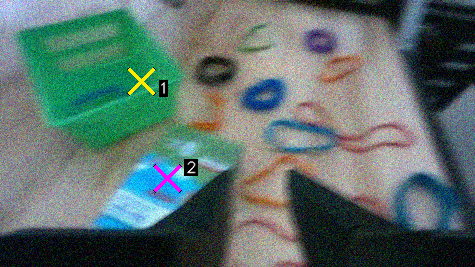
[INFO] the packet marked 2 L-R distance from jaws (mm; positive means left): +66
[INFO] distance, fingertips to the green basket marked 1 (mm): 234
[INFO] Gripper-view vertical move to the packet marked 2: down
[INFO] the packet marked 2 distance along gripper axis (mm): 66
